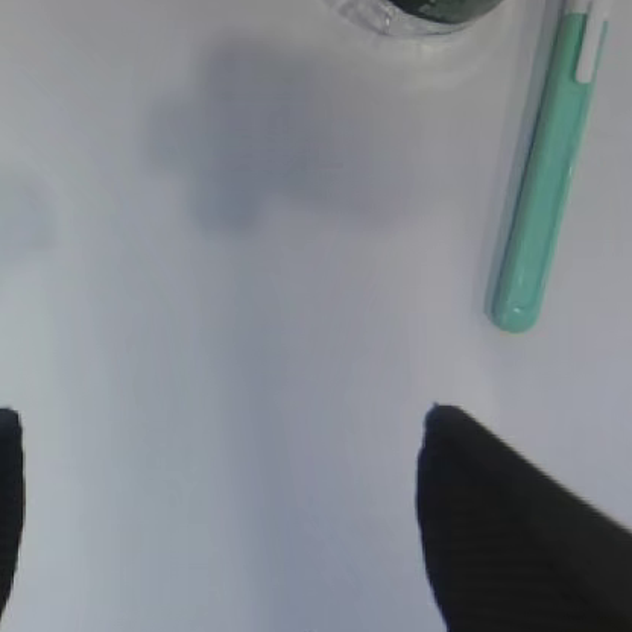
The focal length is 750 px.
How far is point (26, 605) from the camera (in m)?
0.26
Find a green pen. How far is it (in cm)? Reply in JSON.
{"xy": [567, 94], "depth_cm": 26.8}
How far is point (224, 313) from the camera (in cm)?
26.5
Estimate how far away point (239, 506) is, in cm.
26.7
